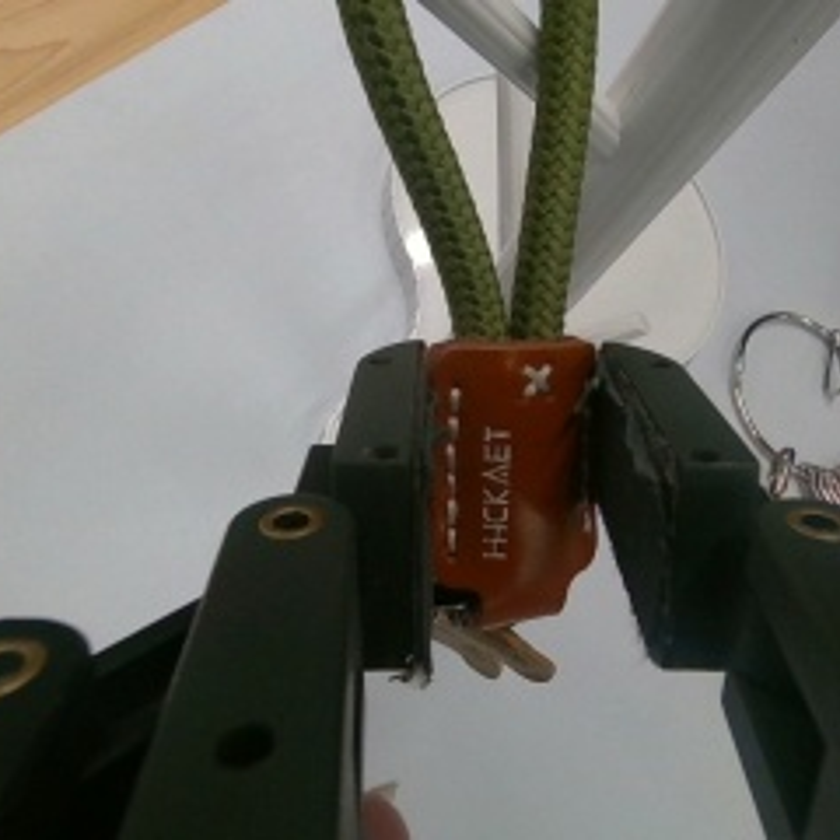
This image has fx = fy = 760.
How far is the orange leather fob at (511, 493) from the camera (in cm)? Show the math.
Actual span: about 3.7 cm
Opposite edges: (511, 344), (511, 621)
Span in pixels = 621 - 344 = 277 px
Distance = focal length * actual span / span in pixels = 760 * 3.7 / 277 = 10.2 cm
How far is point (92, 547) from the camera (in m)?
0.249
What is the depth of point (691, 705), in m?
0.301
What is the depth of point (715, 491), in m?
0.078
